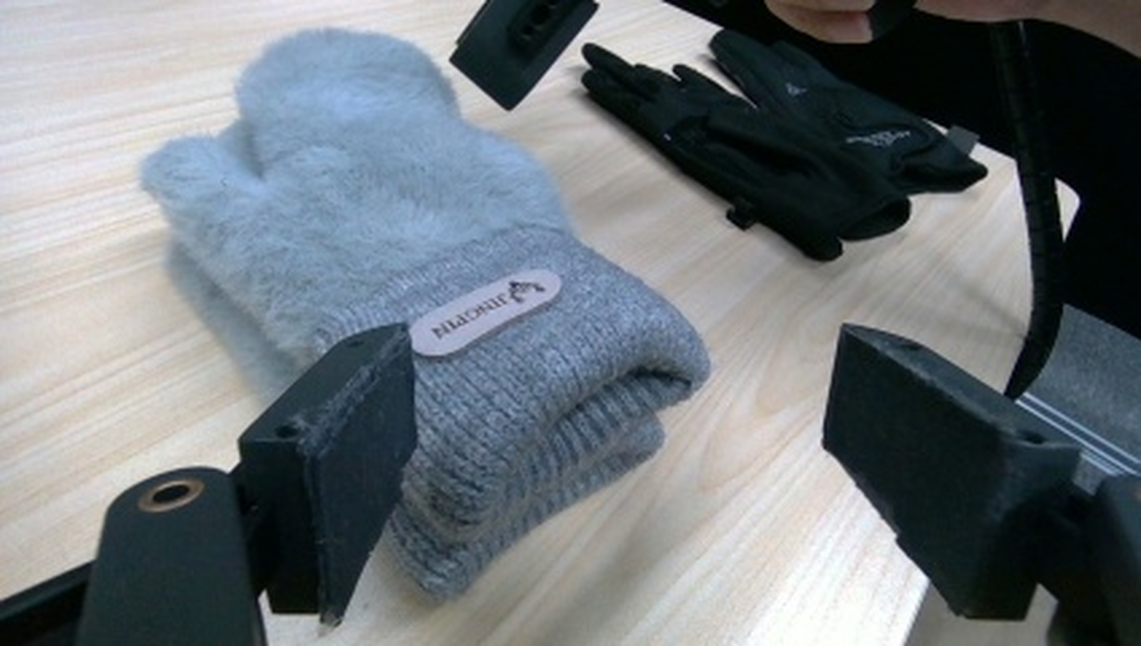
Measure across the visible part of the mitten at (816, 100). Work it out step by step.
Real size ≈ 21.0 cm
Endpoints: (712, 41), (967, 185)
Size in pixels = √((967 - 712)² + (185 - 41)²) = 293 px
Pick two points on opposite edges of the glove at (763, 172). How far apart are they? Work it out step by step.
Real size ≈ 19.4 cm
Endpoints: (585, 75), (877, 235)
Size in pixels = √((877 - 585)² + (235 - 75)²) = 333 px
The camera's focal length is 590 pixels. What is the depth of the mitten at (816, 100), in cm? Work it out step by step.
Distance from the camera = focal length × real size / size in pixels = 590 × 21.0 / 293 = 42.3 cm
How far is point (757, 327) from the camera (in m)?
0.245
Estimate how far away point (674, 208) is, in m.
0.296
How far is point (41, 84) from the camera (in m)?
0.279
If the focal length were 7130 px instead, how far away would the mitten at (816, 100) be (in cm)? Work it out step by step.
Distance from the camera = focal length × real size / size in pixels = 7130 × 21.0 / 293 = 511.0 cm
